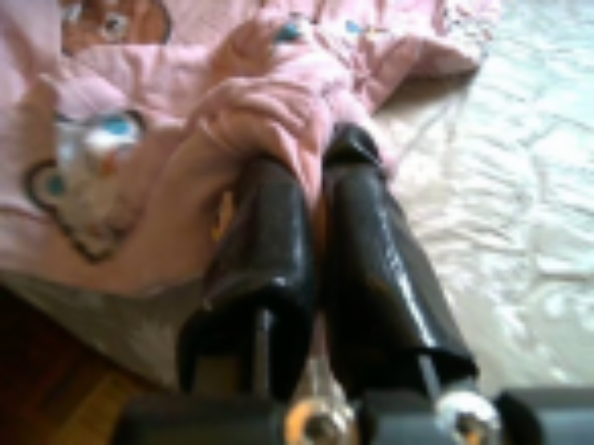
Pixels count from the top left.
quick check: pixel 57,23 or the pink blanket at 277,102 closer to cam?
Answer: the pink blanket at 277,102
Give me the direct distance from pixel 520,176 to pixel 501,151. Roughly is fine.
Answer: about 5 centimetres
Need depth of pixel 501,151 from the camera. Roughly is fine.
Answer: about 53 centimetres
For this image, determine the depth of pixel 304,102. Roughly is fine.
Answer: about 9 centimetres
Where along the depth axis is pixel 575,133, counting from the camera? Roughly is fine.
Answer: about 59 centimetres
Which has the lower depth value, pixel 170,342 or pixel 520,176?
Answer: pixel 170,342
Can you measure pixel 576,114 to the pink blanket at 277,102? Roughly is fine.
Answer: about 73 centimetres
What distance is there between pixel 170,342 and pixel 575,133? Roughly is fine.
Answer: about 67 centimetres
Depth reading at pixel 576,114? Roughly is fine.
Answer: about 62 centimetres
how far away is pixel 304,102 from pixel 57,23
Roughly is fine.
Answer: about 49 centimetres
